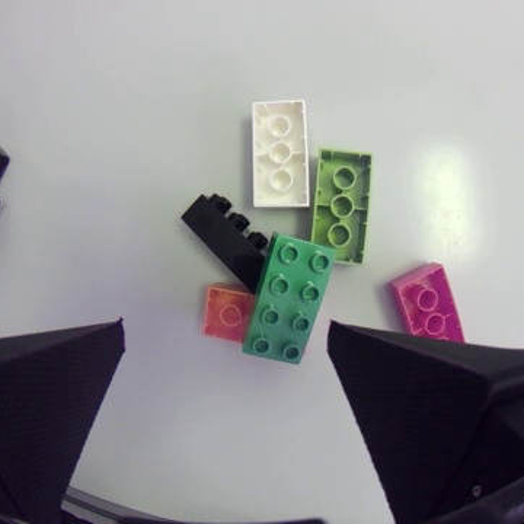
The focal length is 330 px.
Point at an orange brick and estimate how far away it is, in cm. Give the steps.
Pixel: (220, 309)
Endpoints: (220, 338), (232, 285)
Size in the image = √((232 - 220)² + (338 - 285)²) = 54 px
Physical size ≈ 3.3 cm
Distance from the camera = focal length · physical size / size in the image = 330 · 3.3 / 54 = 20.2 cm
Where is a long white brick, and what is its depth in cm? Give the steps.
Pixel: (278, 146)
Endpoints: (253, 155), (308, 153)
Size in the image = √((308 - 253)² + (155 - 153)²) = 55 px
Physical size ≈ 3.2 cm
Distance from the camera = focal length · physical size / size in the image = 330 · 3.2 / 55 = 19.2 cm
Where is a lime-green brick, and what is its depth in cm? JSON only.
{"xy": [342, 204], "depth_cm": 18.0}
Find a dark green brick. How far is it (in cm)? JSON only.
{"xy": [290, 296], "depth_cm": 15.9}
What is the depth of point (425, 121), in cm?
17.6
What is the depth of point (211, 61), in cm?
21.2
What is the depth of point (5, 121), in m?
0.273
